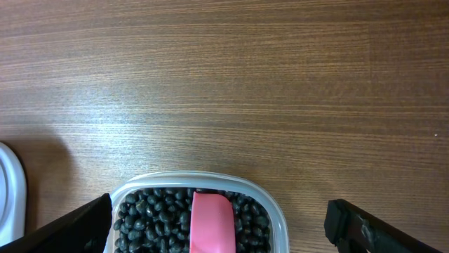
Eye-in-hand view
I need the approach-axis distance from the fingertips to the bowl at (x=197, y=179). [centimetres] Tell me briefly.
8.2 centimetres more.
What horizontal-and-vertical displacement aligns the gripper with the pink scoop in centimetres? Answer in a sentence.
Move the gripper 0.7 centimetres to the left and 8.0 centimetres down.
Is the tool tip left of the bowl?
No
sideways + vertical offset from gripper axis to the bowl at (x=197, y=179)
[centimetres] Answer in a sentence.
Aligning the claw with the bowl at (x=197, y=179) in the gripper's frame takes 2.1 centimetres to the left and 4.8 centimetres down.
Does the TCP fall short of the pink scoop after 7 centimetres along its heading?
No
